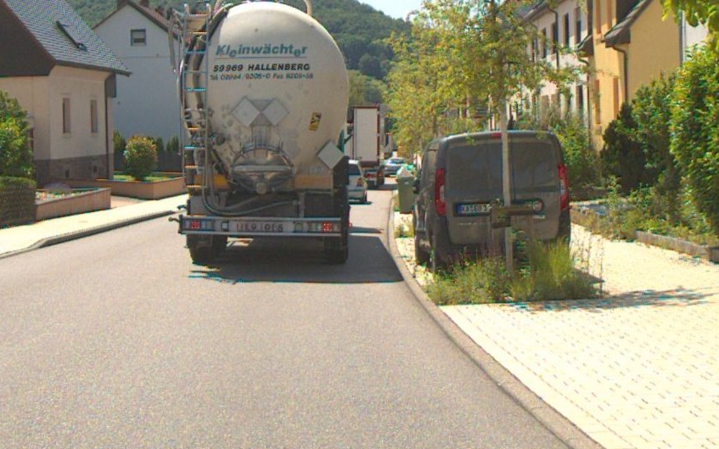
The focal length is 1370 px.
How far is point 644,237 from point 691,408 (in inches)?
576

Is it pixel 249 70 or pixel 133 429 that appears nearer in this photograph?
pixel 133 429

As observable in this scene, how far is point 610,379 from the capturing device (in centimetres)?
994

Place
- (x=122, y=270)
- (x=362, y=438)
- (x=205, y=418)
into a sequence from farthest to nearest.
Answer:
(x=122, y=270) → (x=205, y=418) → (x=362, y=438)

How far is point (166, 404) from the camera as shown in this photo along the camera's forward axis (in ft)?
29.6

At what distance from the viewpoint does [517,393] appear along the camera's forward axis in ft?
31.6

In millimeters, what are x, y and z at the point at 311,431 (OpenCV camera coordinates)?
(-284, 1165, 8152)

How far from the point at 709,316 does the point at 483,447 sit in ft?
19.1

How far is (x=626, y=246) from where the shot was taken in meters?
22.1

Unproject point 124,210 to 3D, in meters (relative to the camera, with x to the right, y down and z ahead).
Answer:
(-6.99, -0.37, 40.36)

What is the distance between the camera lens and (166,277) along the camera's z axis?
19.3 m

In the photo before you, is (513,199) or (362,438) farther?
(513,199)

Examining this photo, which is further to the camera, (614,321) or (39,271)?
(39,271)

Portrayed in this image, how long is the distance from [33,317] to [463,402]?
20.1ft

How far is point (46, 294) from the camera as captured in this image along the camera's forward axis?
53.8 feet

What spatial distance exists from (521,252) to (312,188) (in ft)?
12.0

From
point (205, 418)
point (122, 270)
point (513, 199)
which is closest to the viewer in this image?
point (205, 418)

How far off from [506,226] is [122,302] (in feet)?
15.0

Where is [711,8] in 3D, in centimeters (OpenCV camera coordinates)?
(320, -187, 1271)

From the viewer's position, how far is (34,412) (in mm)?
8610

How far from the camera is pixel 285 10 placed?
19.3 meters

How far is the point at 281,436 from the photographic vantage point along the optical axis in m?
7.96

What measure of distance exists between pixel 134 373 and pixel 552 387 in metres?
3.05
